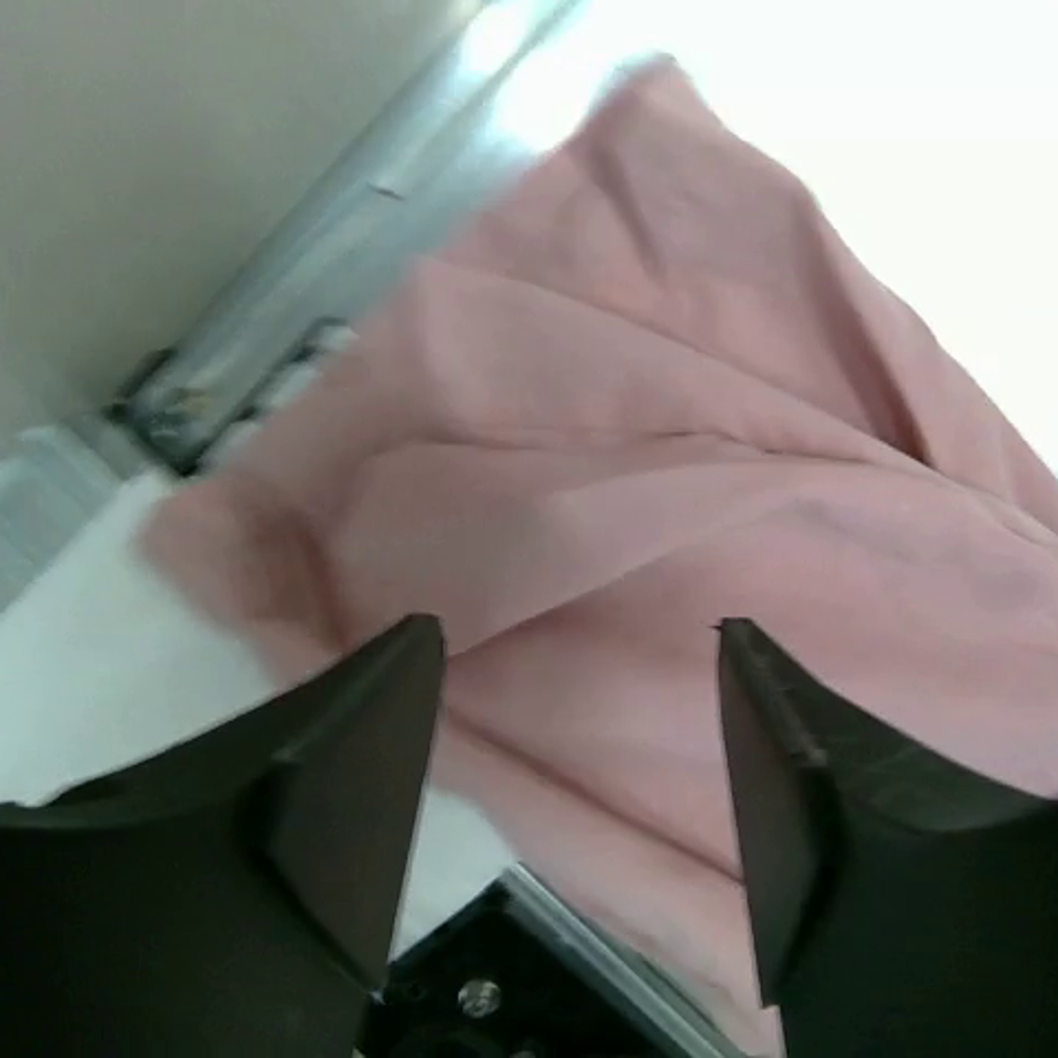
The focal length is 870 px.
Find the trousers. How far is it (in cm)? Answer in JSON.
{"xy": [801, 530], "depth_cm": 26.3}
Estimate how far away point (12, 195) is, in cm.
25.8
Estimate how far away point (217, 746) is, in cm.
8.9
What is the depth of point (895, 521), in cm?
26.1
